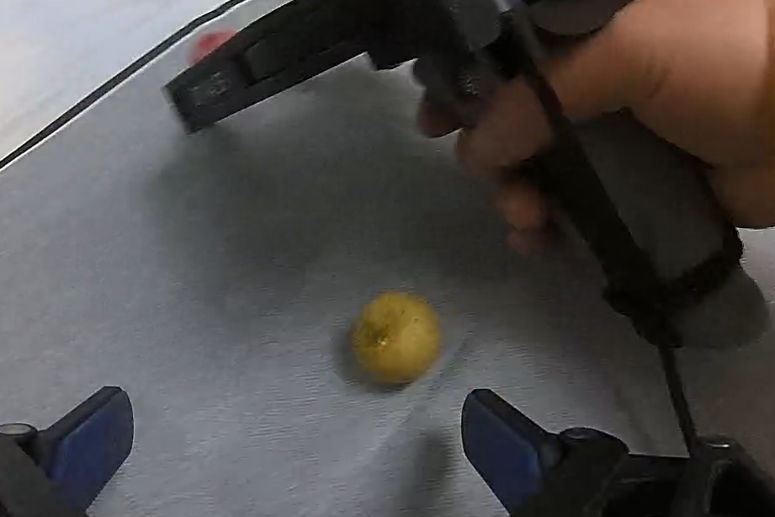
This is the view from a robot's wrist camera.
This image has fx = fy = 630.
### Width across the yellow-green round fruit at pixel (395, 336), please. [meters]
0.025

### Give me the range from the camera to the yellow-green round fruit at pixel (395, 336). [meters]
0.171

